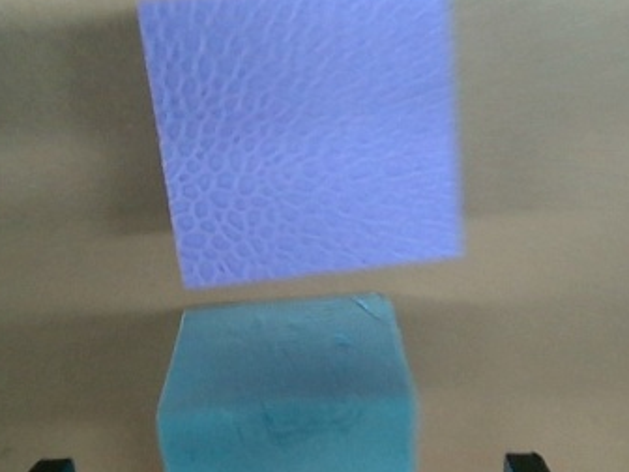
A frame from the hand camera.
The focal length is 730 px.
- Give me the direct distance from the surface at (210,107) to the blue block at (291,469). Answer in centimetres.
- Roughly 7.7 centimeters
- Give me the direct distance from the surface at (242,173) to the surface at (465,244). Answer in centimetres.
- Roughly 9.8 centimeters
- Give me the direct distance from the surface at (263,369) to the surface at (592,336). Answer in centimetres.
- Roughly 11.6 centimeters
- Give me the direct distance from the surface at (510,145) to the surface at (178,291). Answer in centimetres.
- Roughly 10.7 centimeters
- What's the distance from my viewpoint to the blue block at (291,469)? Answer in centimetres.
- Roughly 15.6 centimeters
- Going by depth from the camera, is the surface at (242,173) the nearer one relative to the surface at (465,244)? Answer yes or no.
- Yes
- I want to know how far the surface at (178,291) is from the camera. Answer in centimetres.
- Roughly 21.9 centimeters
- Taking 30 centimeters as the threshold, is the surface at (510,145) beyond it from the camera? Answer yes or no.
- No
